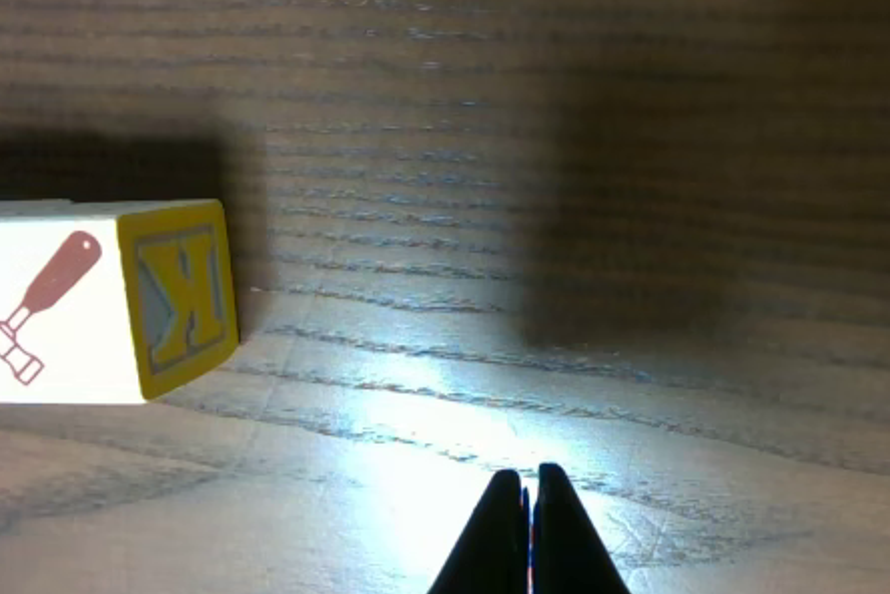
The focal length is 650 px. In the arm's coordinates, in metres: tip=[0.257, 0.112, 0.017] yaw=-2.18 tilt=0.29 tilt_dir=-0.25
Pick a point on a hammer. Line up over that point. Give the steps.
Hammer: pixel (75, 257)
Going straight down, the gripper lands at: (533, 439)
Error right in the image: about -0.067 m
Error up in the image: about 0.037 m
Image right, in the arm's axes = (cos(yaw), sin(yaw)) = (cos(-2.18), sin(-2.18)) = (-0.572, -0.820)
Image up, in the arm's axes = (-sin(yaw), cos(yaw)) = (0.820, -0.572)
Move = error right * image right + error up * image up = -0.067 * (-0.572, -0.820) + 0.037 * (0.820, -0.572) = (0.069, 0.034) m
Goal = tip + move = (0.257, 0.112) + (0.069, 0.034) = (0.326, 0.146) m
Distance to move = sqrt(0.069^2 + 0.034^2) = 0.077 m
Lined up before moving (within 0.02 m)? 0.077 >= 0.02, so no
